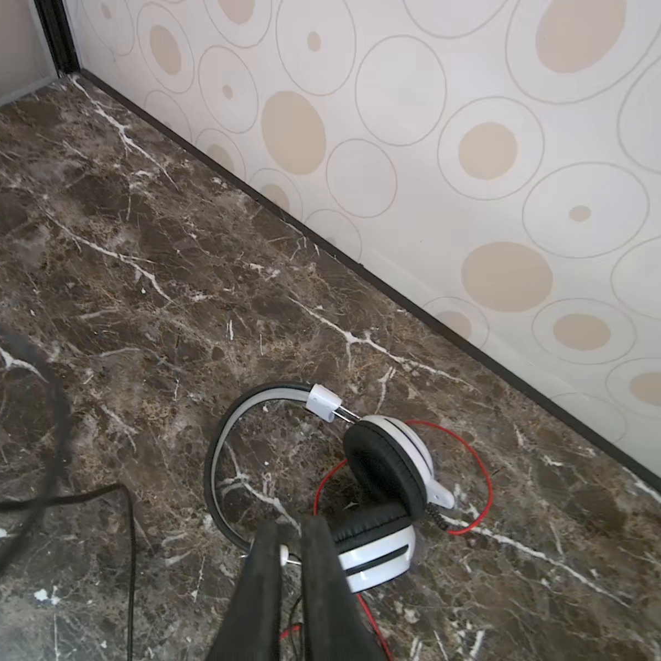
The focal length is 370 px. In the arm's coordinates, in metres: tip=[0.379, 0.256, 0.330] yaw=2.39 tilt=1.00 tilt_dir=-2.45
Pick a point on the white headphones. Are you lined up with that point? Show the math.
White headphones: pixel (389, 460)
Where the gripper would land, going straight down: (224, 550)
Offset right in the image ≈ 0.140 m
Offset up in the image ≈ 0.067 m
Image right, in the arm's axes = (cos(yaw), sin(yaw)) = (cos(2.39), sin(2.39)) = (-0.731, 0.683)
Image up, in the arm's axes = (-sin(yaw), cos(yaw)) = (-0.683, -0.731)
Move = offset right × image right + offset up × image up = 0.140 × (-0.731, 0.683) + 0.067 × (-0.683, -0.731) = (-0.148, 0.047) m
Goal = tip + move = (0.379, 0.256) + (-0.148, 0.047) = (0.231, 0.303) m
Distance to move = √((-0.148)² + 0.047²) = 0.155 m
Lined up (within 0.02 m)? 0.155 ≥ 0.02, so no
